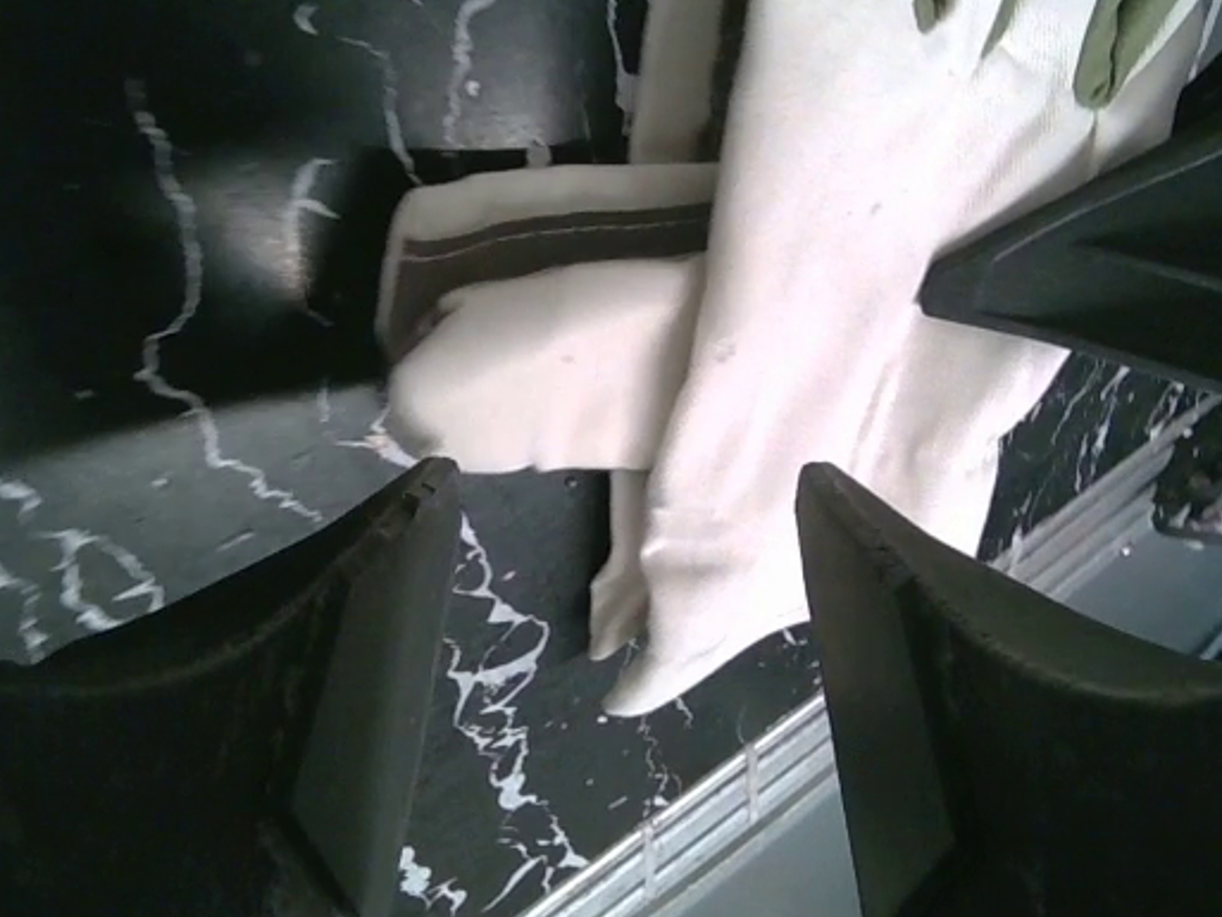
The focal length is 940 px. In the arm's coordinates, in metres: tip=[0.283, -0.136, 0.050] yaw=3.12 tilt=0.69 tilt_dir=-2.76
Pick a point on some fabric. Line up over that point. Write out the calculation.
Fabric: pixel (923, 32)
Spot straight below the gripper: (542, 402)
Error right in the image ≈ 0.075 m
Error up in the image ≈ 0.055 m
Image right, in the arm's axes = (cos(yaw), sin(yaw)) = (cos(3.12), sin(3.12)) = (-1.000, 0.022)
Image up, in the arm's axes = (-sin(yaw), cos(yaw)) = (-0.022, -1.000)
Move = error right × image right + error up × image up = 0.075 × (-1.000, 0.022) + 0.055 × (-0.022, -1.000) = (-0.076, -0.053) m
Target = tip + move = (0.283, -0.136) + (-0.076, -0.053) = (0.207, -0.189) m
Distance to move = √((-0.076)² + (-0.053)²) = 0.093 m
Lined up already (within 0.02 m)? 0.093 ≥ 0.02, so no
